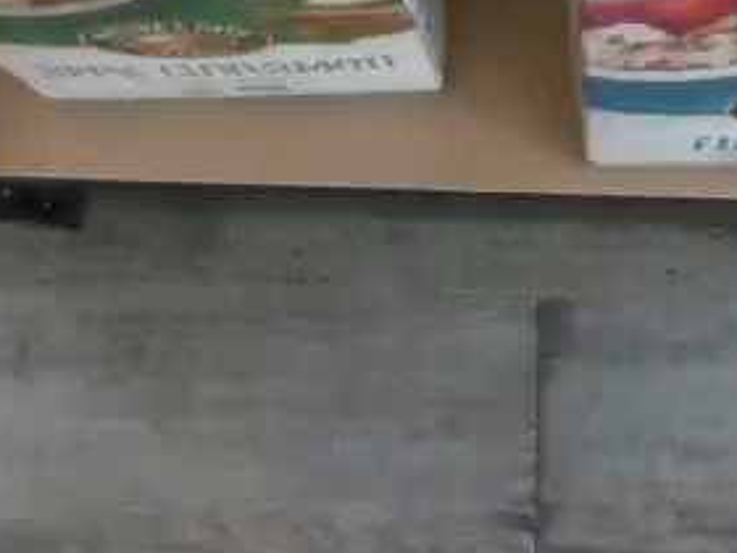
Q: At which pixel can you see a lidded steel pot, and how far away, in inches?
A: No lidded steel pot visible
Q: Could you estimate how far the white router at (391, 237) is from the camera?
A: Not found
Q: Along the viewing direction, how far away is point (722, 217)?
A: About 21.9 in
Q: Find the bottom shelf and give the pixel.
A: (501, 82)
